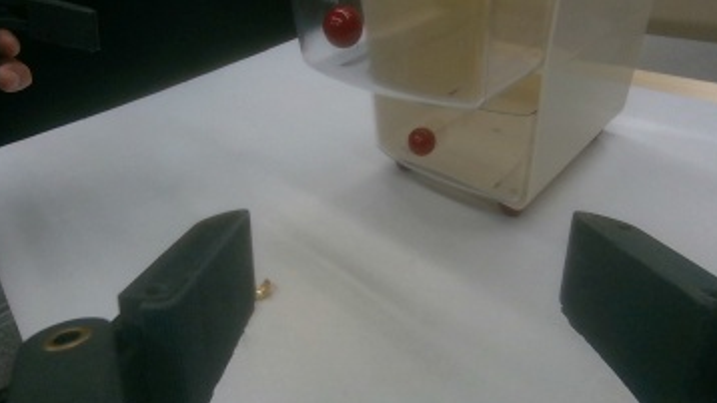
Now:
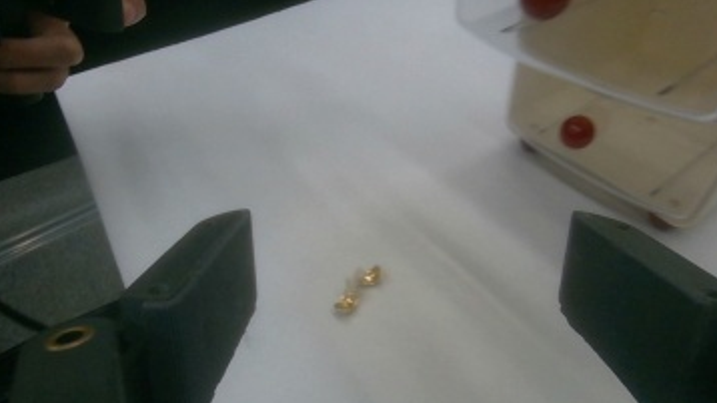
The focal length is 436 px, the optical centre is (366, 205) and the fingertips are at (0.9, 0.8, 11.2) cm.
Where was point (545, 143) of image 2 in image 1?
[407, 158]
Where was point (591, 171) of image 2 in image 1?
[445, 174]
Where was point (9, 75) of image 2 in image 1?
out of view
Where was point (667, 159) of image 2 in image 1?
[506, 158]
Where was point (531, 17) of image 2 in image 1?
[337, 45]
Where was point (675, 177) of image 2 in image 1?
[513, 171]
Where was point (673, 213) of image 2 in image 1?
[511, 198]
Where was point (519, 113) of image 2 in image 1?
[386, 137]
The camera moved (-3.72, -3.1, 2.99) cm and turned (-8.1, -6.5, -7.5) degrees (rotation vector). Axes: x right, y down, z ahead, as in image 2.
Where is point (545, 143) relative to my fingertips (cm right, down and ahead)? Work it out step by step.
Match in image 1: (407, 158)
Lens distortion: small
Without the rotation = (407, 158) rotated by (8.1, 6.5, 7.5) degrees = (470, 102)
Parallax in x = 470 - 545 = -75 px
Pixels from centre = 470 - 366 = 104 px
Depth = (focal length · move right - pixels from centre · move ahead) / parallax = (436 · (-3.72) - 104 · 2.99) / (-75) = (-1621.92 - 310.96) / (-75) = -1932.88 / (-75) = 25.8 cm
Right of the camera = (x - centre x) · depth / focal length = (545 - 366) · 25.8 / 436 = 10.6 cm
Down from the camera = (y - centre y) · depth / focal length = (143 - 205) · 25.8 / 436 = -3.7 cm
From the fingertips = (right, down, depth) - fingertips = (10.6, -3.7, 25.8) - (0.9, 0.8, 11.2) = (9.7, -4.5, 14.6) cm
Between the fingers? no
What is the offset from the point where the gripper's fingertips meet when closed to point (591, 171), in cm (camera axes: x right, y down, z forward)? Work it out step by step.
Match in image 1: (445, 174)
Lens distortion: small
Without the rotation = (445, 174) rotated by (8.1, 6.5, 7.5) degrees = (507, 124)
Parallax in x = 507 - 591 = -84 px
Pixels from centre = 507 - 366 = 141 px
Depth = (focal length · move right - pixels from centre · move ahead) / parallax = (436 · (-3.72) - 141 · 2.99) / (-84) = (-1621.92 - 421.59) / (-84) = -2043.51 / (-84) = 24.3 cm
Right of the camera = (x - centre x) · depth / focal length = (591 - 366) · 24.3 / 436 = 12.5 cm
Down from the camera = (y - centre y) · depth / focal length = (171 - 205) · 24.3 / 436 = -1.9 cm
From the fingertips = (right, down, depth) - fingertips = (12.5, -1.9, 24.3) - (0.9, 0.8, 11.2) = (11.6, -2.7, 13.1) cm
Between the fingers? no
